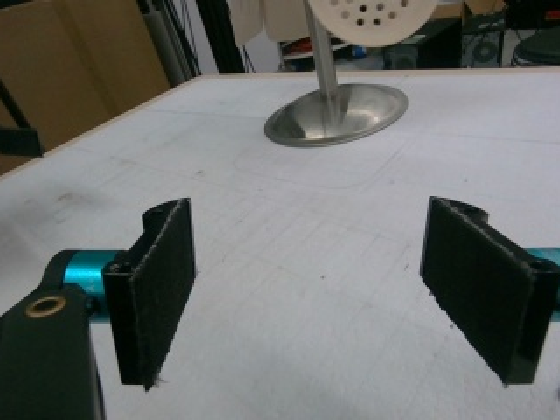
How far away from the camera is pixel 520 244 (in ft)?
0.624

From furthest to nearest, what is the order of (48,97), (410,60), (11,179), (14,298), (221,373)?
(48,97) > (410,60) > (11,179) > (14,298) > (221,373)

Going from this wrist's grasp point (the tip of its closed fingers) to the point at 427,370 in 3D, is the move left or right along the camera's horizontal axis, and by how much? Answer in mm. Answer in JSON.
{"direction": "right", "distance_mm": 53}

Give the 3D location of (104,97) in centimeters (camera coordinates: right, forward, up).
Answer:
(-88.3, 187.4, 56.7)

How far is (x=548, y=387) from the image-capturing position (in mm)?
136

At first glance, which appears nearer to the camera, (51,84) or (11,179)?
(11,179)

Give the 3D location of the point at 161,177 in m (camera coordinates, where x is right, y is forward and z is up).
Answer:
(-0.116, 0.369, 0.032)

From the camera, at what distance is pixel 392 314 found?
177mm

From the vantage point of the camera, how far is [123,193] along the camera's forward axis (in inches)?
14.24

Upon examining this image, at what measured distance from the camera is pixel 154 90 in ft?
6.716

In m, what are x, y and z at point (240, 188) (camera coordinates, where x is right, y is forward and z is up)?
(-0.032, 0.311, 0.018)

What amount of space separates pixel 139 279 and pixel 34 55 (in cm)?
201.2

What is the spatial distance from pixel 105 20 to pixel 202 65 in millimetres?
669

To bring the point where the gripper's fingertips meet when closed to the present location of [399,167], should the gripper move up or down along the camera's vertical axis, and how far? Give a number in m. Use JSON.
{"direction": "up", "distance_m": 0.039}

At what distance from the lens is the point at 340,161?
303mm

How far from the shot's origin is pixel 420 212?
0.229 m

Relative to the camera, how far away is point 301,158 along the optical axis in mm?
325

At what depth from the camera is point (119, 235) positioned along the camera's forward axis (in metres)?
0.298

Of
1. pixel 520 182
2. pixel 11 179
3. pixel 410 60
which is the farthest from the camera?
pixel 410 60

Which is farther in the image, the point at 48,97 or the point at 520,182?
the point at 48,97

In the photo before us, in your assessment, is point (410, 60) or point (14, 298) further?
point (410, 60)

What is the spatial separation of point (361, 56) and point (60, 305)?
10.272 ft

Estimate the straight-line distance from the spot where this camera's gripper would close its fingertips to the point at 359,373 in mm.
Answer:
79

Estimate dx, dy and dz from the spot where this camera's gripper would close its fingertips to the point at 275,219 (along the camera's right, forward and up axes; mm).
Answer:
(-9, 149, 2)

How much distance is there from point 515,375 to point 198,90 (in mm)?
595

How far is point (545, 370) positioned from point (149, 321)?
0.145 m

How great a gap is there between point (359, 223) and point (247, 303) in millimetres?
85
